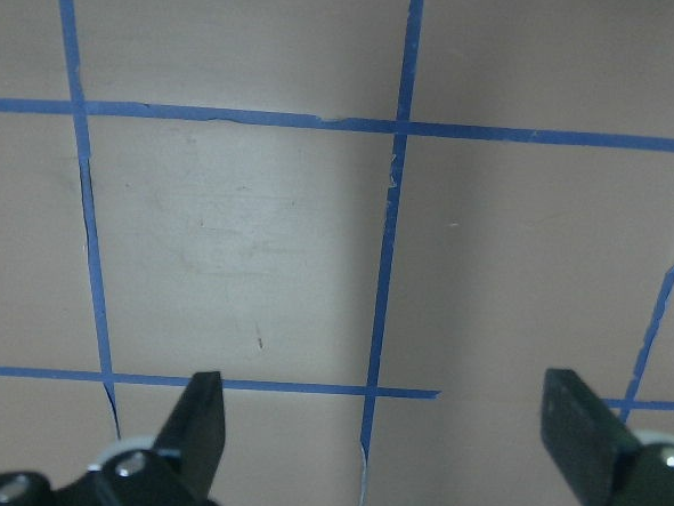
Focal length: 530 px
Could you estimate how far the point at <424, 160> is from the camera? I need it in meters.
0.407 meters
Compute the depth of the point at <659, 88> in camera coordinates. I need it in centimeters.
38.6 centimeters
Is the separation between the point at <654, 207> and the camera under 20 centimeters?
no
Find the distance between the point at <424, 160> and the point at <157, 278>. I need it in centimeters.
23.7 centimeters
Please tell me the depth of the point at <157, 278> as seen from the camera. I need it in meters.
0.444 meters
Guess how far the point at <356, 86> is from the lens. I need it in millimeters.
387 millimeters
